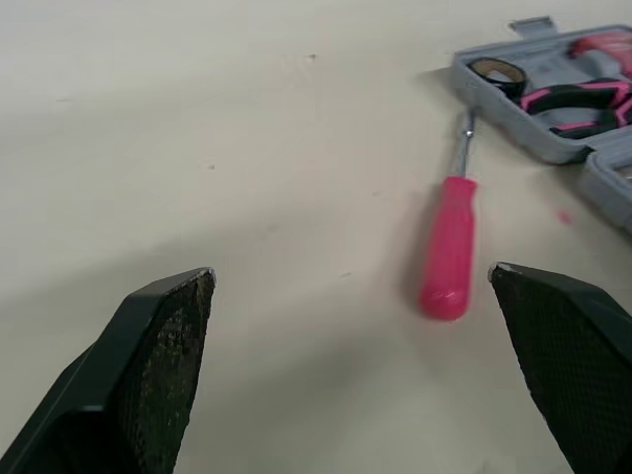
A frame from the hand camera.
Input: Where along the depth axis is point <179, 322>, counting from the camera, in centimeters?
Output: Point <179, 322> sits about 7.8 centimeters away.
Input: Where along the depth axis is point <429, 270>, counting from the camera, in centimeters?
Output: Point <429, 270> sits about 17.4 centimeters away.
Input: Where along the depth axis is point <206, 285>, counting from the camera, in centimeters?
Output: Point <206, 285> sits about 9.8 centimeters away.
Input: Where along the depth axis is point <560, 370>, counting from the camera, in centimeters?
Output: Point <560, 370> sits about 7.5 centimeters away.
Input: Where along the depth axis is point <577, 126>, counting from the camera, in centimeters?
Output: Point <577, 126> sits about 24.3 centimeters away.
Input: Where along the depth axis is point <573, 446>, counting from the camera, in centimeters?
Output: Point <573, 446> sits about 7.1 centimeters away.
